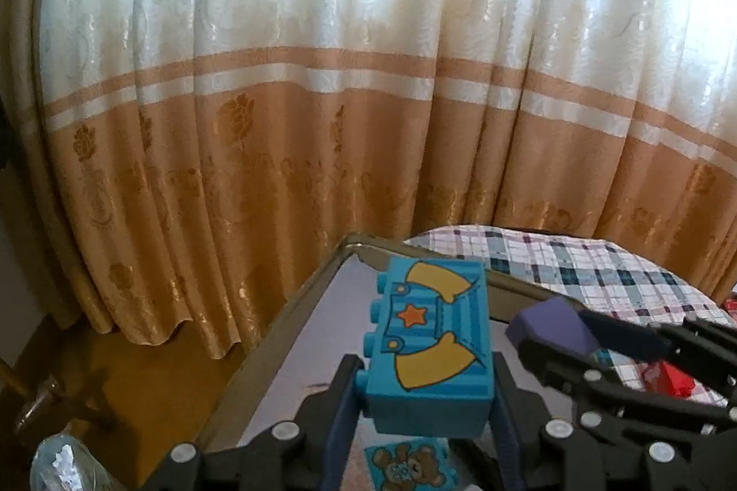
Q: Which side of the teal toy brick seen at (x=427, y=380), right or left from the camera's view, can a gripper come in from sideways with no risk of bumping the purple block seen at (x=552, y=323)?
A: left
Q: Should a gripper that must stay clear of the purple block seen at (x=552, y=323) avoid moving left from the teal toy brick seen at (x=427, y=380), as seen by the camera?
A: no
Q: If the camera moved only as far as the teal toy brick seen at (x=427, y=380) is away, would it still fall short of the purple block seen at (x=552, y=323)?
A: yes
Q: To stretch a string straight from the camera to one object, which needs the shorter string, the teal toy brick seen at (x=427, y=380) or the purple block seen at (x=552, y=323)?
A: the teal toy brick
